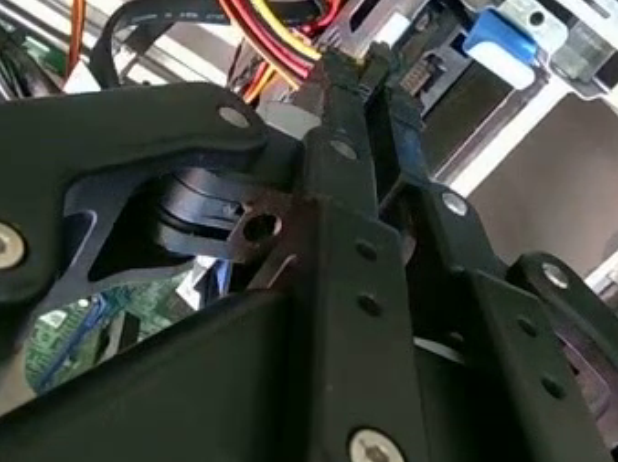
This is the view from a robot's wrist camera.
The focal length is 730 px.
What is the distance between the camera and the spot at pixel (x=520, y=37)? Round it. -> about 0.16 meters
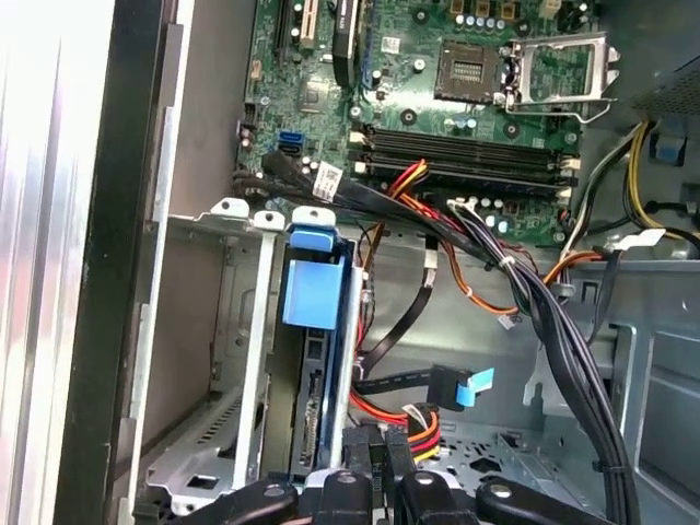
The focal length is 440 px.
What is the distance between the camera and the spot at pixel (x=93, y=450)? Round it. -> about 0.16 meters
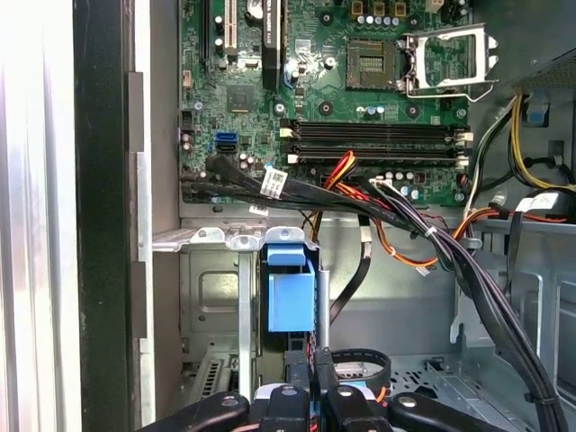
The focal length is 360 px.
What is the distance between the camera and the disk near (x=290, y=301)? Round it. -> about 0.16 meters
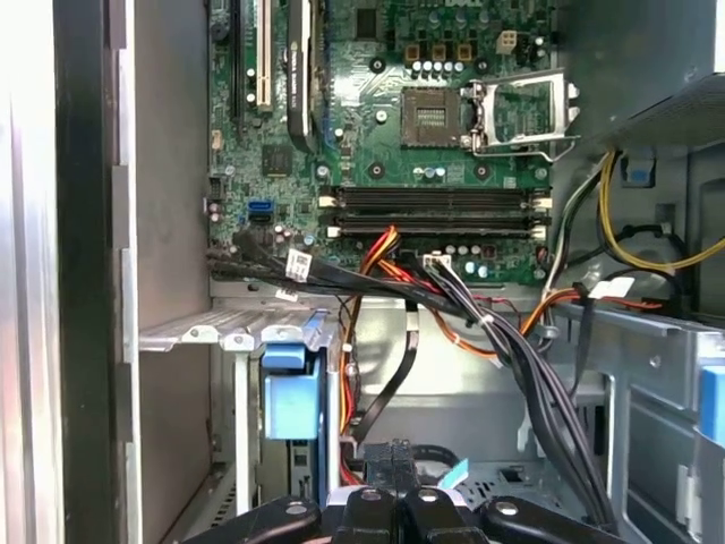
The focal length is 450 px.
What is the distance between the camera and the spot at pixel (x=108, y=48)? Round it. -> about 0.17 meters
